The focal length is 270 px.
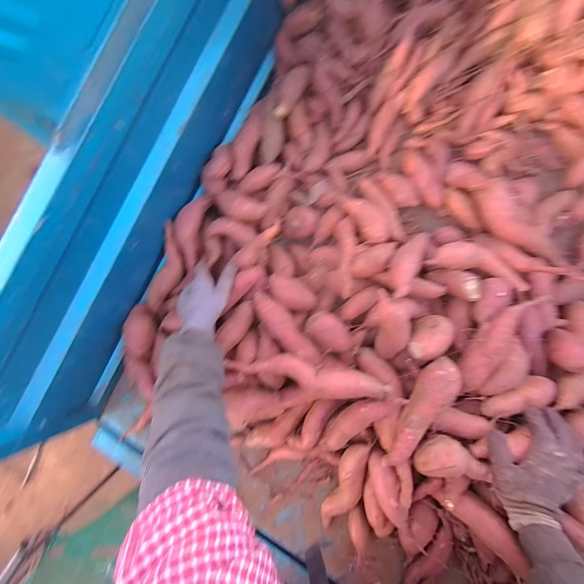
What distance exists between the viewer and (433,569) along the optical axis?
0.453m

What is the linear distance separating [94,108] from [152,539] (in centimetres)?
46.3

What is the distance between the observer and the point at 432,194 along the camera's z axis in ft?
1.753

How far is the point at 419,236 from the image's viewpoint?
51.0 centimetres

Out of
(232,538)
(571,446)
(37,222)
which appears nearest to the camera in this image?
(232,538)

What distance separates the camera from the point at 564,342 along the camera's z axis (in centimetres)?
44.8

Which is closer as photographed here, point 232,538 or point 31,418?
point 232,538

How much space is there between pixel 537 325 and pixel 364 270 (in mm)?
298

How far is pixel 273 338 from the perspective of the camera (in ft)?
1.598

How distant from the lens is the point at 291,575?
1.706ft

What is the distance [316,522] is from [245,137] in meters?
0.771

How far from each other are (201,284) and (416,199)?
43.2 centimetres

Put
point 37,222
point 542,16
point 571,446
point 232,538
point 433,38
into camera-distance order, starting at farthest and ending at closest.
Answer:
point 433,38, point 542,16, point 571,446, point 37,222, point 232,538

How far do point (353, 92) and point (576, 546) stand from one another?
84.4 centimetres

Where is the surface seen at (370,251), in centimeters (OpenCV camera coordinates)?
(13.9, -7.1, 48.3)

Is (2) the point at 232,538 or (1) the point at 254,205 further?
(1) the point at 254,205

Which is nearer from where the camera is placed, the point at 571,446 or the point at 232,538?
the point at 232,538

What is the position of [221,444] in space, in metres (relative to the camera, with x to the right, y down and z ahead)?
(-0.087, 0.187, 0.336)

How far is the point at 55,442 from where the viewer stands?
1.306m

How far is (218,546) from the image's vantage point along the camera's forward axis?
222 millimetres

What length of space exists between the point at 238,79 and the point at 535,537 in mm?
886

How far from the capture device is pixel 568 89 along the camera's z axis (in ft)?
1.681

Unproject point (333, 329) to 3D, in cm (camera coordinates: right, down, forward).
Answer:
(7.0, 6.3, 46.4)
